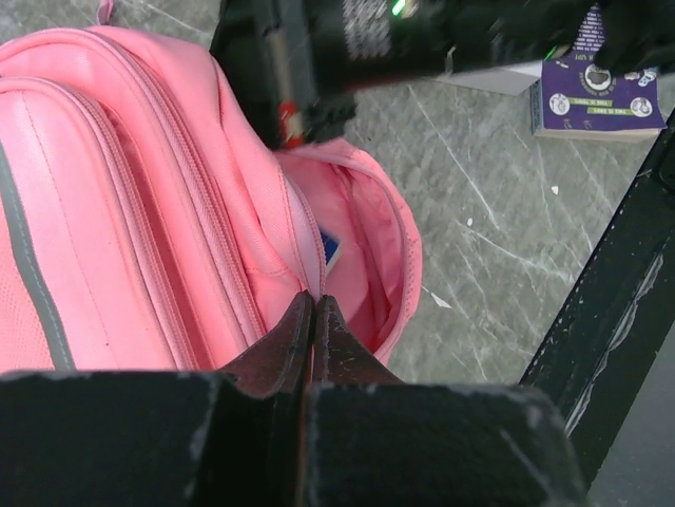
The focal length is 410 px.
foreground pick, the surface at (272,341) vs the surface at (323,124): The surface at (272,341).
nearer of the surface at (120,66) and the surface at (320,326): The surface at (320,326).
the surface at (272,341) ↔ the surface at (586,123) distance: 462 mm.
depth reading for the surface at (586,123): 430 mm.
